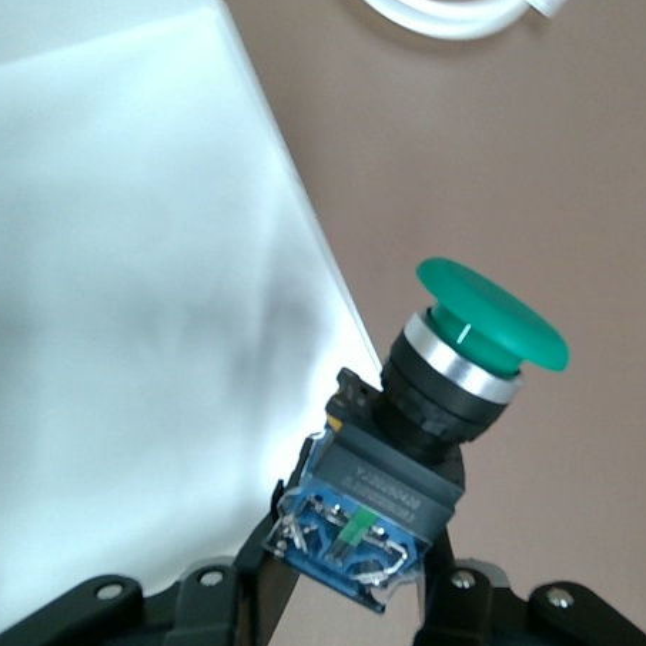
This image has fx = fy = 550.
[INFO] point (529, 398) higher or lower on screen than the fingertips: higher
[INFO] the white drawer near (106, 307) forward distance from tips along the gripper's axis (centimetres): 15
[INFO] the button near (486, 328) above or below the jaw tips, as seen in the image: above
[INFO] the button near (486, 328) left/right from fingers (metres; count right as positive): +0.03
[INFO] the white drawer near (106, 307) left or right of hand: left
